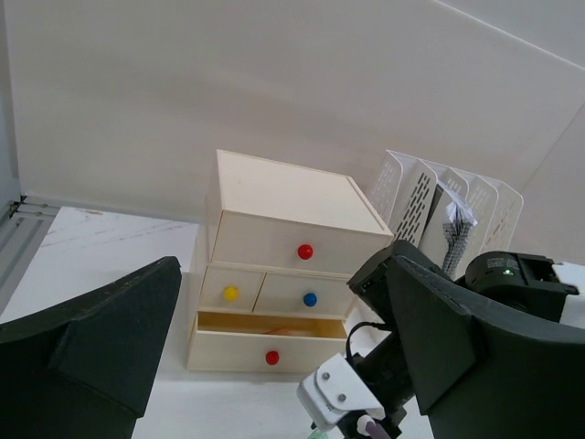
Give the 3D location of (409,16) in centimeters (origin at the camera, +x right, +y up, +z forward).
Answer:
(21.3, 38.8, 66.2)

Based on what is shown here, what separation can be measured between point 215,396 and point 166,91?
513mm

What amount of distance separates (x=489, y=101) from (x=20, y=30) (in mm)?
901

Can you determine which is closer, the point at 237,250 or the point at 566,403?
the point at 566,403

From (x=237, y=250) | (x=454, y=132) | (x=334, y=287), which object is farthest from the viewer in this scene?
(x=454, y=132)

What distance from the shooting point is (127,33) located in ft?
1.905

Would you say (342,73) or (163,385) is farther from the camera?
(342,73)

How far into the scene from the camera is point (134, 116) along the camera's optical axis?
653mm

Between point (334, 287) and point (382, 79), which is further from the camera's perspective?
point (382, 79)

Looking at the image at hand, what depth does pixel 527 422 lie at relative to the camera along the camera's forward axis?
0.063m

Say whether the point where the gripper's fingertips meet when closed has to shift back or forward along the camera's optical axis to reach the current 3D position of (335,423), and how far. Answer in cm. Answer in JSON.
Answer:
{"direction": "forward", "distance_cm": 12.5}

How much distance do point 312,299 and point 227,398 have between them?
170 mm

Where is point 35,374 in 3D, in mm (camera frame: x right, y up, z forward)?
(-50, -29, 68)

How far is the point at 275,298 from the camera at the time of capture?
49.0cm

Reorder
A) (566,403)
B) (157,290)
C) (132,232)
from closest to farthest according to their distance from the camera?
(566,403)
(157,290)
(132,232)

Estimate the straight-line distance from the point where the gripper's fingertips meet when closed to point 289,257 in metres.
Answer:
0.304

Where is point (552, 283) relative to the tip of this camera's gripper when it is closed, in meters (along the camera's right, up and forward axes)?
(0.213, -0.031, 0.136)

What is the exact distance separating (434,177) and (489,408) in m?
0.676

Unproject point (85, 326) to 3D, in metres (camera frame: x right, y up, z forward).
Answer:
(-0.049, -0.024, 0.084)

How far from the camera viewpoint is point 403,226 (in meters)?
0.765

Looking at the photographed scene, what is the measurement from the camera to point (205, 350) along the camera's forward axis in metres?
0.465

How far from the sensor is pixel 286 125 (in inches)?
28.64

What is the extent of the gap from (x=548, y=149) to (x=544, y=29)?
0.311m

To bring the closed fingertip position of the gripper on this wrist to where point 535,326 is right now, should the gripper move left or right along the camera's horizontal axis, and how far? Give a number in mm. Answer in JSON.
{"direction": "right", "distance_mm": 54}

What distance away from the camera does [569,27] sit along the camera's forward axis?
74.7 centimetres

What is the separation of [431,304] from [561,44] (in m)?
0.949

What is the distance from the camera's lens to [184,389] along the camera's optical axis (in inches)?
18.03
